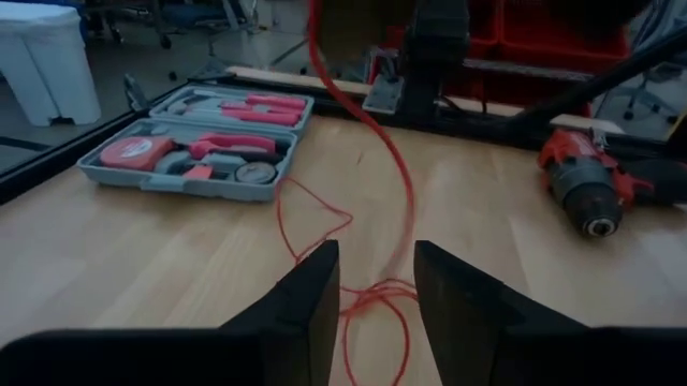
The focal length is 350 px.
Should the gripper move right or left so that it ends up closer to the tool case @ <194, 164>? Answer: left
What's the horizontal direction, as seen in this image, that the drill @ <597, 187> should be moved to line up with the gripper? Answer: left
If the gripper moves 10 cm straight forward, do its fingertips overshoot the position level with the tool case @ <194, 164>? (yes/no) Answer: no
